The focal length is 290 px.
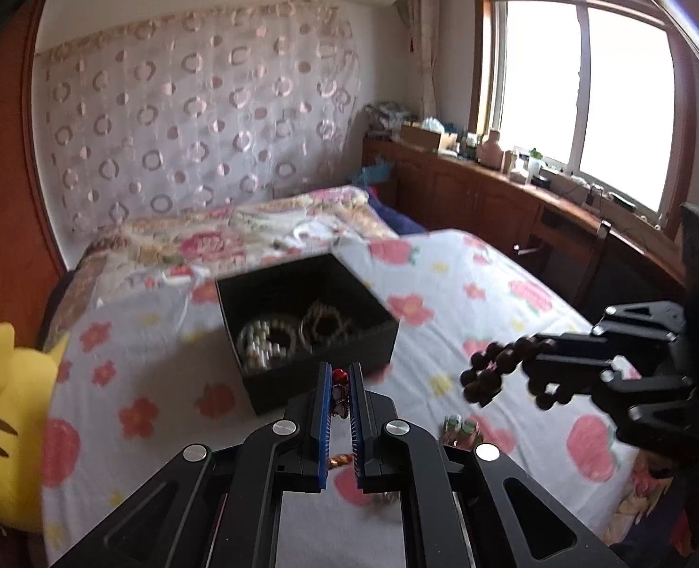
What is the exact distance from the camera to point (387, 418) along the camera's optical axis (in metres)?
0.086

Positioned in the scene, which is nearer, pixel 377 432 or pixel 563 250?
pixel 377 432

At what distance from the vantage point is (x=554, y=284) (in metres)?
1.380

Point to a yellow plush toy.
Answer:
(7,402)

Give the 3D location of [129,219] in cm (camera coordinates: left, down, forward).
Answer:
(151.8, -47.7, 154.4)

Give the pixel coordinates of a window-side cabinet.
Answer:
(504, 200)

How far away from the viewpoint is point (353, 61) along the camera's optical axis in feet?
5.599

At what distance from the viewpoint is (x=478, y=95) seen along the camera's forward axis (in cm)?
152.3

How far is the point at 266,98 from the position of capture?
1.617 meters

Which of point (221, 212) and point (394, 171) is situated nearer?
point (221, 212)

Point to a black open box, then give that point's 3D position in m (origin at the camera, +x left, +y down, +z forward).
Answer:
[322,352], at (0.019, 0.048, 0.198)

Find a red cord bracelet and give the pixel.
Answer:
(340, 398)

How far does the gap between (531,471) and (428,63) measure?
92.71 inches

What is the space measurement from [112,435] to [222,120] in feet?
6.452

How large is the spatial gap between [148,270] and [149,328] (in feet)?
2.352

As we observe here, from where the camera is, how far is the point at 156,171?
1.501m

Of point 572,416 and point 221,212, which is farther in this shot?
point 221,212

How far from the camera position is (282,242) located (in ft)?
3.314

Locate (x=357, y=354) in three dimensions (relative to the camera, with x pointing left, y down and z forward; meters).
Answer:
(-0.006, 0.055, 0.221)

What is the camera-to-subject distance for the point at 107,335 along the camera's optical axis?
0.252 meters

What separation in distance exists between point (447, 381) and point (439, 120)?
2.210m

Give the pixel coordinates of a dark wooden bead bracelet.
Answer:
[492, 369]
